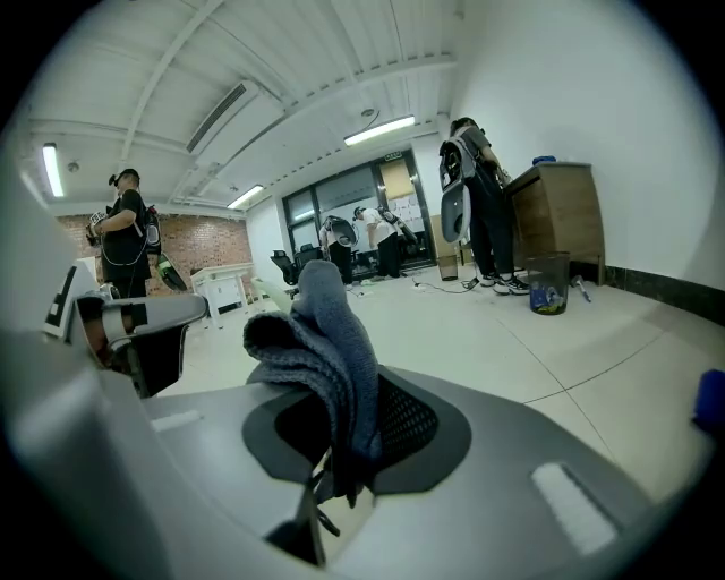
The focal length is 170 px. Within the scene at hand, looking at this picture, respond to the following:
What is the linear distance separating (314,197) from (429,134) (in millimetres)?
3088

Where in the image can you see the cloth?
(322, 341)

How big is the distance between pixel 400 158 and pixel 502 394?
14.009 ft

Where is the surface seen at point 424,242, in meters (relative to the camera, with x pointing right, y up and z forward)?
(1.277, 0.846, 3.401)

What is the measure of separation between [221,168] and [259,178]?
1.073 meters

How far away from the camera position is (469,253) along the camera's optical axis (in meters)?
2.744

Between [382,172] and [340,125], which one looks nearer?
[340,125]

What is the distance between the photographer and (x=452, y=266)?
5.719 feet

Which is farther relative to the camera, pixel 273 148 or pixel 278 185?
pixel 278 185

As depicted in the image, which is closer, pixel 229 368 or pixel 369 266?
pixel 229 368

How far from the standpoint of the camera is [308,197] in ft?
13.613

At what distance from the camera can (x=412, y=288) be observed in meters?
1.729

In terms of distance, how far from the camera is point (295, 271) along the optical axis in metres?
3.140

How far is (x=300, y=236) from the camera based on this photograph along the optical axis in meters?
4.335

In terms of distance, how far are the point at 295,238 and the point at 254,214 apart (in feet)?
5.413

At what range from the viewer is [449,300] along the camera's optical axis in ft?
3.646

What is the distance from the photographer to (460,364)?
473 mm

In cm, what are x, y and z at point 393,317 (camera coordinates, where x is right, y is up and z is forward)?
(19.3, -21.4, 105.2)
